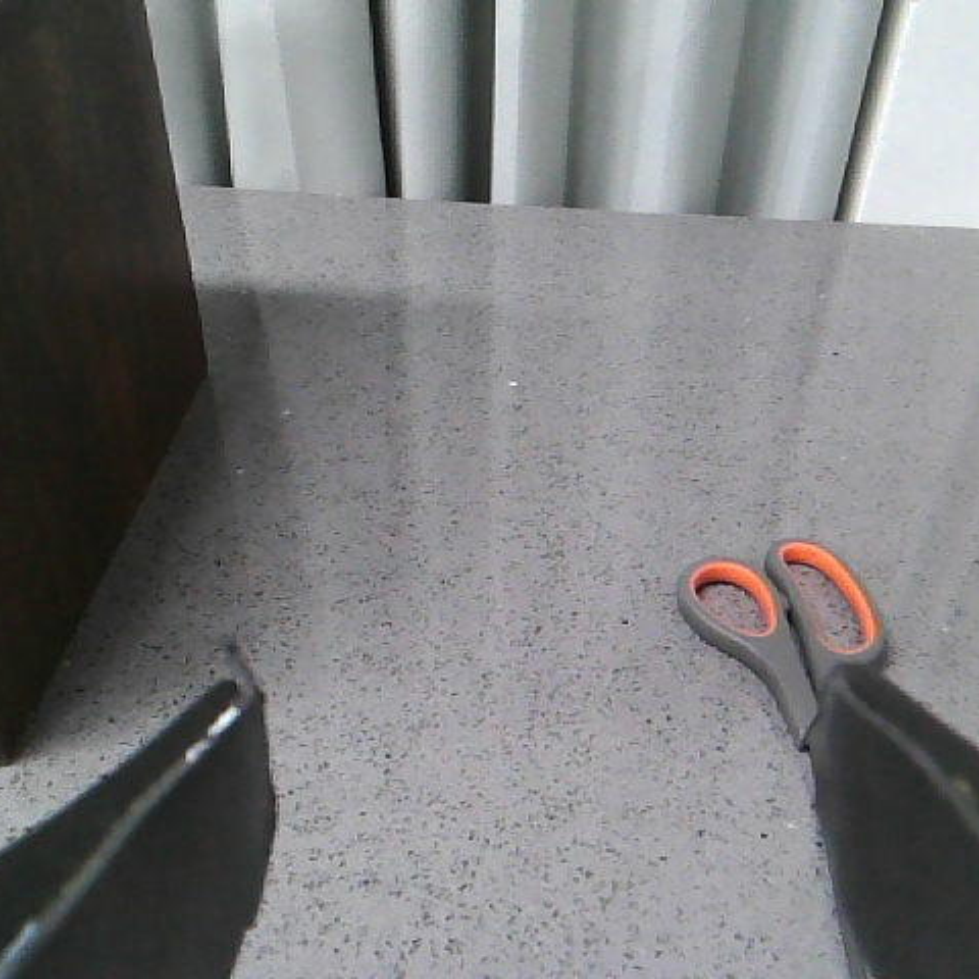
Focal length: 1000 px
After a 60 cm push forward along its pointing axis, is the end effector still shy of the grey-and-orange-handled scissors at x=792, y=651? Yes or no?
no
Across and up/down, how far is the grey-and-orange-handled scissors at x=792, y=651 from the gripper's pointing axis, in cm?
9.5 right, 12.6 down
